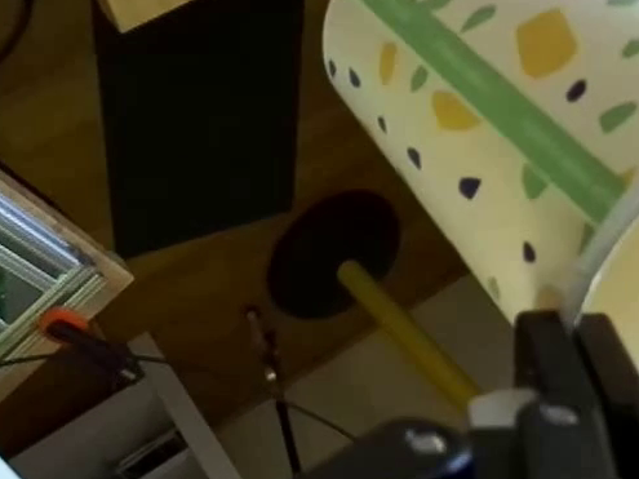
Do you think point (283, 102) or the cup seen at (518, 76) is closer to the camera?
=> Point (283, 102) and the cup seen at (518, 76) differ in depth, and the closer of them is the cup seen at (518, 76).
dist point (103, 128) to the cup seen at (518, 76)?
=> The direct distance between point (103, 128) and the cup seen at (518, 76) works out to 1.59 m.
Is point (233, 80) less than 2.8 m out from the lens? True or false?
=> true
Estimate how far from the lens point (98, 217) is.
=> Point (98, 217) is at a depth of 1.80 m.
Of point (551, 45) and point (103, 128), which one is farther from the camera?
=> Measured from the camera, the farther of point (103, 128) and point (551, 45) is point (103, 128).
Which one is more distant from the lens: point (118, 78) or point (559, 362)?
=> Between point (118, 78) and point (559, 362), the object deeper in the scene is point (118, 78).
